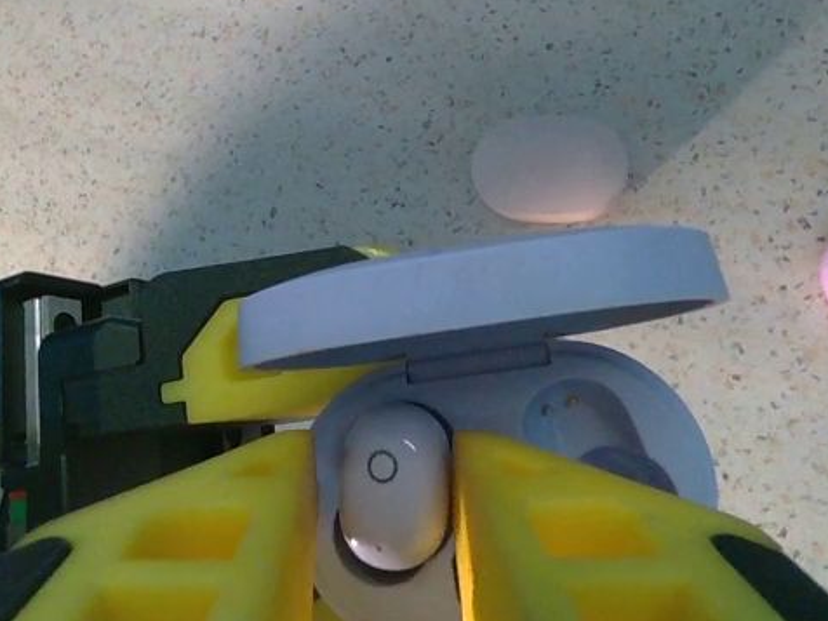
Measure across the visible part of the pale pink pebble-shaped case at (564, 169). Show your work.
Real span ≈ 5.9 cm
Edge pixels: (472, 169), (628, 169)
Apparent span = 628 - 472 = 156 px
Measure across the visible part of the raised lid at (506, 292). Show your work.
Real span ≈ 5.5 cm
Edge pixels: (239, 330), (716, 263)
Apparent span = √((716 - 239)² + (330 - 263)²) = 482 px
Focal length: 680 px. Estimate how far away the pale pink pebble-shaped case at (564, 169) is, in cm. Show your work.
Distance = focal length · real span / apparent span = 680 · 5.9 / 156 = 25.7 cm
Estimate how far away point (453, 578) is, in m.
0.09
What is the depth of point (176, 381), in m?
0.11
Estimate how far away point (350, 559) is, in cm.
9.1
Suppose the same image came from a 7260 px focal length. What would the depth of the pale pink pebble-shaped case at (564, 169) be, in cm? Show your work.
Distance = focal length · real span / apparent span = 7260 · 5.9 / 156 = 274.6 cm
